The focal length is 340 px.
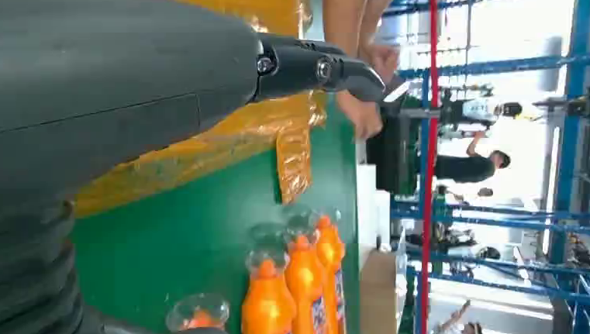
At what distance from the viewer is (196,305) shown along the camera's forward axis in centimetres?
36.3

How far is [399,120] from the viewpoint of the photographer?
96.7 cm

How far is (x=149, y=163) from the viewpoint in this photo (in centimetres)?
31.7

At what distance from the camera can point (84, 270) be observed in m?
0.27

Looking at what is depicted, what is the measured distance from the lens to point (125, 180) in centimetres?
29.5

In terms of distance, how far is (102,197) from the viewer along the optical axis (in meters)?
0.28

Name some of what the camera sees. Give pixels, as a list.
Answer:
- bottles (300, 285)
